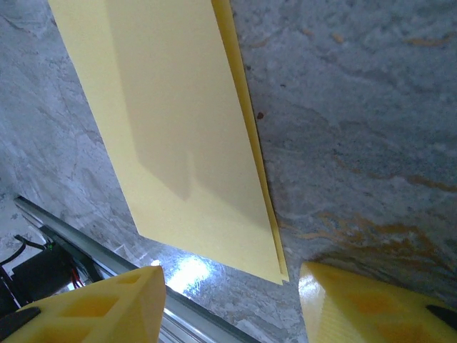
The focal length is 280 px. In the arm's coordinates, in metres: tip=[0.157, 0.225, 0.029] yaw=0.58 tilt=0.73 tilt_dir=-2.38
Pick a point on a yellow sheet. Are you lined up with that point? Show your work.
Yellow sheet: at (150, 57)
Where the gripper would land if lowered vertically: (262, 247)
Offset right in the image ~ -0.049 m
Offset up in the image ~ 0.062 m
Image right, in the arm's axes = (cos(yaw), sin(yaw)) = (cos(0.58), sin(0.58)) = (0.836, 0.548)
Image up, in the arm's axes = (-sin(yaw), cos(yaw)) = (-0.548, 0.836)
Move = offset right * image right + offset up * image up = -0.049 * (0.836, 0.548) + 0.062 * (-0.548, 0.836) = (-0.075, 0.025) m
Goal = tip + move = (0.157, 0.225) + (-0.075, 0.025) = (0.082, 0.250) m
Length of the move = sqrt((-0.075)**2 + 0.025**2) = 0.079 m
Lined up (within 0.02 m)? 0.079 >= 0.02, so no
